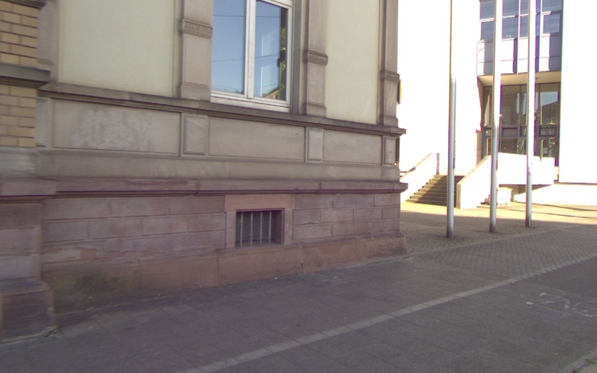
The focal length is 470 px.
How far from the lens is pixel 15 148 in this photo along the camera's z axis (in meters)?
3.70

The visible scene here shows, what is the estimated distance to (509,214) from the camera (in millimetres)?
14763

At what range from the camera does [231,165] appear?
18.3 ft

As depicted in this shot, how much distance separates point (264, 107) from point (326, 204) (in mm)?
1643

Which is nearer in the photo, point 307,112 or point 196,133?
point 196,133

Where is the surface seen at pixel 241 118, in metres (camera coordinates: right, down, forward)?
(-0.70, -0.80, 5.72)

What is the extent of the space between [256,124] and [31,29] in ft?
8.82

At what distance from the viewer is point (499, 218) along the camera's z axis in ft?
44.6

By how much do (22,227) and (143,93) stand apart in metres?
1.73

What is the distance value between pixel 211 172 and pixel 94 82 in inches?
60.1

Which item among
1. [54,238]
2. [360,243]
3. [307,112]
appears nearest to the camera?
[54,238]

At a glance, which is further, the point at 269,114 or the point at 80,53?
the point at 269,114

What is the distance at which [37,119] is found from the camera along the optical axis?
4.25 meters

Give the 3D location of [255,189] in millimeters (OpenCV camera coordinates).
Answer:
(-526, 27, 5715)

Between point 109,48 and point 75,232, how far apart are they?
1793 mm

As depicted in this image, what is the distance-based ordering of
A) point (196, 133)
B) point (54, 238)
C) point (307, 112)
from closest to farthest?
point (54, 238) → point (196, 133) → point (307, 112)

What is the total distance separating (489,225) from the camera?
1193cm

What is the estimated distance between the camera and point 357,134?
7.06 m

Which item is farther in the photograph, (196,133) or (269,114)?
(269,114)

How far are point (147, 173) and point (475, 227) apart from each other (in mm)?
9039

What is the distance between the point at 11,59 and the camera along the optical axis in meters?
3.68

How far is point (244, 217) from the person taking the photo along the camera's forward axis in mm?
5846

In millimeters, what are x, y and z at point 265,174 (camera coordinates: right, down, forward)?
(-408, -149, 5907)
